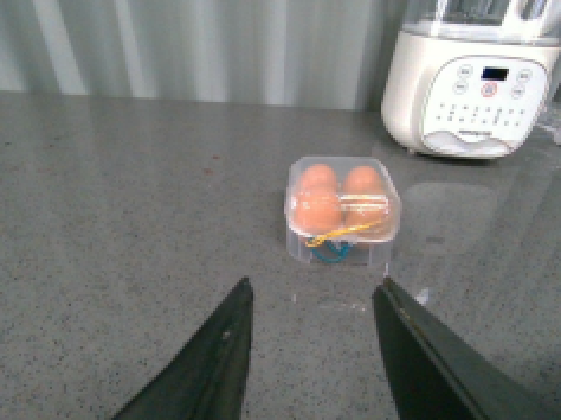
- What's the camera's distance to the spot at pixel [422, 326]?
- 0.076 meters
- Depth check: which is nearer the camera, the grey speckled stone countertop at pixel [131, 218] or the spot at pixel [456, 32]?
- the grey speckled stone countertop at pixel [131, 218]
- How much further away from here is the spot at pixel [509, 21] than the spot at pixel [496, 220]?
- 0.061 meters
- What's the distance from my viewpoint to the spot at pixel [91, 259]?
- 0.307 meters
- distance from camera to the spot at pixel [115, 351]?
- 0.232 meters
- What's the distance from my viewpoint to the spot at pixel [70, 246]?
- 0.321 meters
